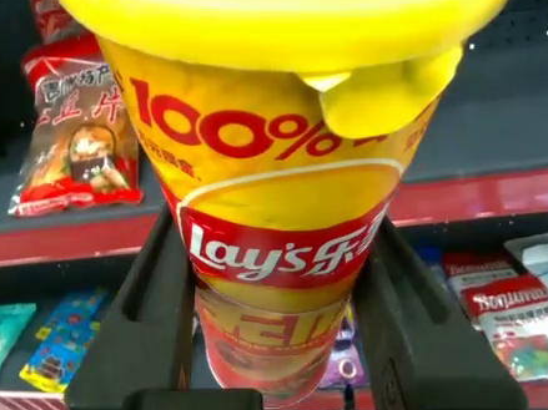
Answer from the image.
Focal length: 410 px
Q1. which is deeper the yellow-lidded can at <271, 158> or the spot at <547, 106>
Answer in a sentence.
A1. Of the yellow-lidded can at <271, 158> and the spot at <547, 106>, the more distant from the viewpoint is the spot at <547, 106>.

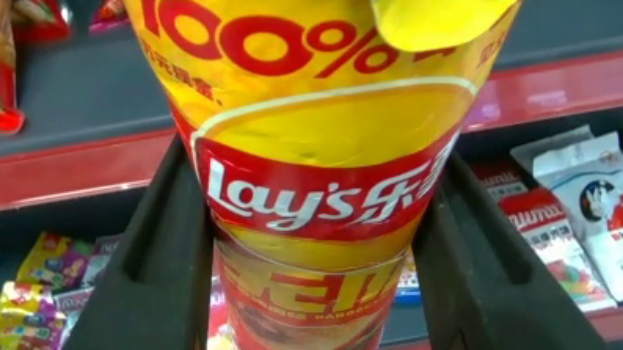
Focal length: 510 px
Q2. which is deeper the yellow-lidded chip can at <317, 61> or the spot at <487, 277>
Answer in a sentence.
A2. Of the yellow-lidded chip can at <317, 61> and the spot at <487, 277>, the more distant from the viewpoint is the spot at <487, 277>.

